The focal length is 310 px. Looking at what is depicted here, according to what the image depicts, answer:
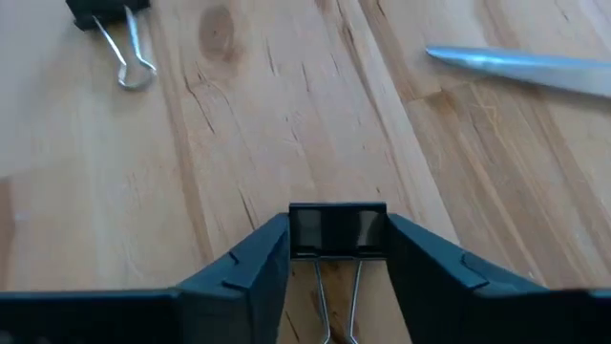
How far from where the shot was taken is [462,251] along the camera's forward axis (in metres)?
0.075

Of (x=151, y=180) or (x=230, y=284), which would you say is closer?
(x=230, y=284)

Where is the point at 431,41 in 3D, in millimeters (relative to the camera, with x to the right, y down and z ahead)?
(51, -55, 130)

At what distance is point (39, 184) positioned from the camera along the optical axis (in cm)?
12.5

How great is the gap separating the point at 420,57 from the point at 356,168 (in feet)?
0.181

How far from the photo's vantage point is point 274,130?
124mm

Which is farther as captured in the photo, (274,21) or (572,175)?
(274,21)

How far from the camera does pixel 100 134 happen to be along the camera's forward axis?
129 millimetres

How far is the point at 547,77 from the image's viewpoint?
12.1cm

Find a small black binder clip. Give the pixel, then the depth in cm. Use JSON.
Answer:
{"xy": [336, 232], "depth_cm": 10.6}

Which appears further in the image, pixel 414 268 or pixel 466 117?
pixel 466 117

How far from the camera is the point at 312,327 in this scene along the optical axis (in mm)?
106

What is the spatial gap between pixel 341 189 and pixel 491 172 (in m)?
0.056

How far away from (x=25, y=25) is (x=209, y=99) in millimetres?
102

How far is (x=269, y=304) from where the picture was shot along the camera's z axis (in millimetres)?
74

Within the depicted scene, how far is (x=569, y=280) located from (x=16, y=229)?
205 mm

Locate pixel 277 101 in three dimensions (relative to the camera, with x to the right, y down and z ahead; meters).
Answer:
(-0.014, -0.029, 0.128)

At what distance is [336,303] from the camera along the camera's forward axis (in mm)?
107
